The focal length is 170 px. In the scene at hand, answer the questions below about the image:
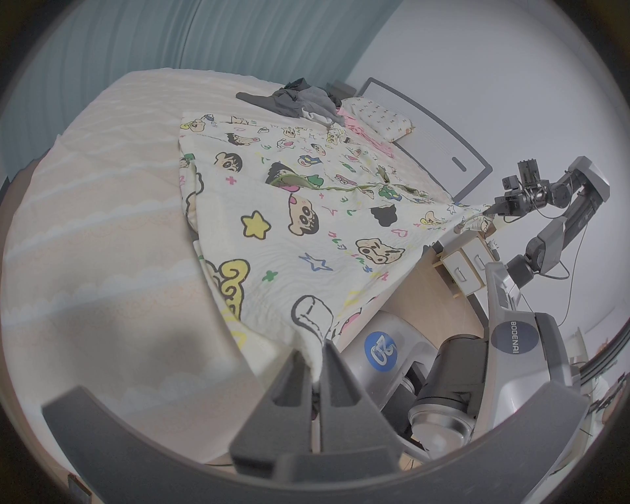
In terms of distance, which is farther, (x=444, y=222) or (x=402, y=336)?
(x=402, y=336)

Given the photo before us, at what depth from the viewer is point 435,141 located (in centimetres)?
108.0

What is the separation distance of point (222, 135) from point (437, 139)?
163.1 cm

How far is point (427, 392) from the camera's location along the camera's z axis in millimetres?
182

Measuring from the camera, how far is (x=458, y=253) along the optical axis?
3.504ft

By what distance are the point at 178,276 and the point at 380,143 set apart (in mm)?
1045

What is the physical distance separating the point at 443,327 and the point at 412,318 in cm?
35.8

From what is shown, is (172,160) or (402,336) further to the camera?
(402,336)

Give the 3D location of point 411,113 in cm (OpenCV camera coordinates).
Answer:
(86.4, -122.9, 110.7)

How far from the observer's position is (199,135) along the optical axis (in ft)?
0.60

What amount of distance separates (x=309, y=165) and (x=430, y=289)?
1.26m

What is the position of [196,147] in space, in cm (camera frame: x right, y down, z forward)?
(-15.6, -13.9, 17.6)

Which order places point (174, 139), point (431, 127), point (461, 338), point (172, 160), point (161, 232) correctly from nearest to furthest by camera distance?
point (161, 232) < point (172, 160) < point (174, 139) < point (461, 338) < point (431, 127)

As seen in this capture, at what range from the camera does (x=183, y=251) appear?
0.377ft

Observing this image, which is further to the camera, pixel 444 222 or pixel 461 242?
pixel 461 242

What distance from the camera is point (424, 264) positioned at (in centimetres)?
124.4

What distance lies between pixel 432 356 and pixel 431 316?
0.68 m

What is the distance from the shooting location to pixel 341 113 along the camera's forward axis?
28.58 inches

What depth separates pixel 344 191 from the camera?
241 mm

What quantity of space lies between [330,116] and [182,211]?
614mm

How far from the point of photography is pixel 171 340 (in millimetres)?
81

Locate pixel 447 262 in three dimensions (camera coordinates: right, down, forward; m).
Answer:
(1.073, 0.085, 1.156)

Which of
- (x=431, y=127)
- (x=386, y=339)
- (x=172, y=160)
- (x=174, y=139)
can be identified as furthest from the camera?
(x=431, y=127)
